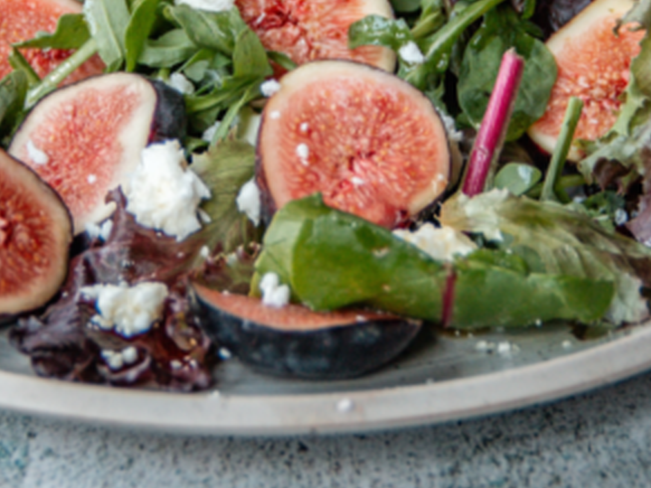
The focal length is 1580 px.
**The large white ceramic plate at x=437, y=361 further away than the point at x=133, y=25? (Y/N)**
N

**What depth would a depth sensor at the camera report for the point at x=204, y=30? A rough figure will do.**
roughly 40 cm

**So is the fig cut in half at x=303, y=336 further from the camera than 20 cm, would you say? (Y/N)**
Y

